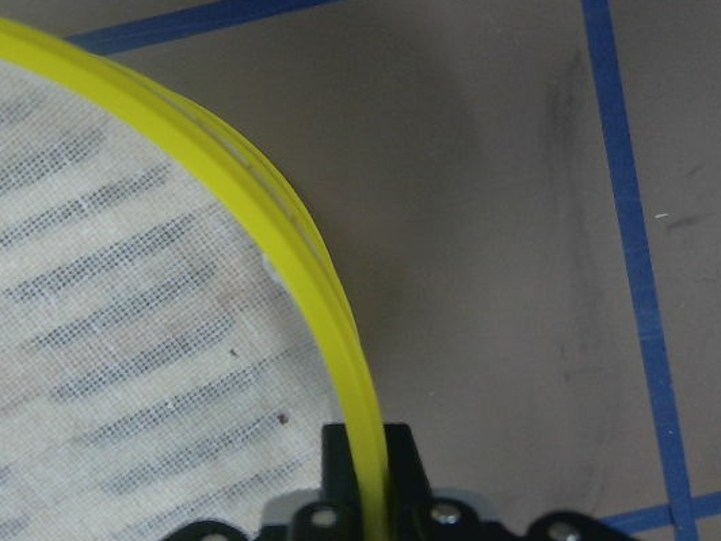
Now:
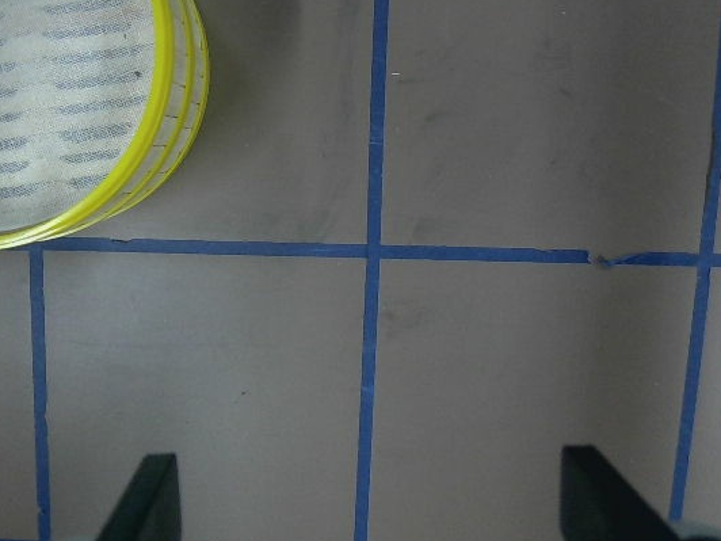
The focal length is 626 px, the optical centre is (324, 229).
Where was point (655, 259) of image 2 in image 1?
out of view
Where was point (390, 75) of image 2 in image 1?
[653, 219]
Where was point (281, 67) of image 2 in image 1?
[462, 252]
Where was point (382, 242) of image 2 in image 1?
[694, 492]
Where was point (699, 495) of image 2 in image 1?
out of view
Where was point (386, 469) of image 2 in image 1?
out of view
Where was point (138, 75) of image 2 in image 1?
[280, 424]
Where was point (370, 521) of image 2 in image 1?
out of view
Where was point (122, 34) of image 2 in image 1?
[227, 349]
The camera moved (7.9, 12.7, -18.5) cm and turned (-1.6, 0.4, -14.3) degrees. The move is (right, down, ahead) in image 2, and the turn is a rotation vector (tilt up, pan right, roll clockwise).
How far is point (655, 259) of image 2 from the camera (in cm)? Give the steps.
Same point in image 1: out of view, so can't triangulate
Depth ≈ 44.5 cm
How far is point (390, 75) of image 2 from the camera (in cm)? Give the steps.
Same point in image 1: (653, 219)
Lens distortion: small
Without the rotation = (653, 219) rotated by (1.6, -0.4, 14.3) degrees = (642, 282)
Disparity in x = 642 - 390 = 252 px
Pixels from centre = 642 - 324 = 318 px
Depth = (focal length · move right - pixels from centre · move ahead) / disparity = (626 · 7.9 - 318 · (-18.5)) / 252 = (4945.4 - (-5883)) / 252 = 10828.4 / 252 = 43.0 cm
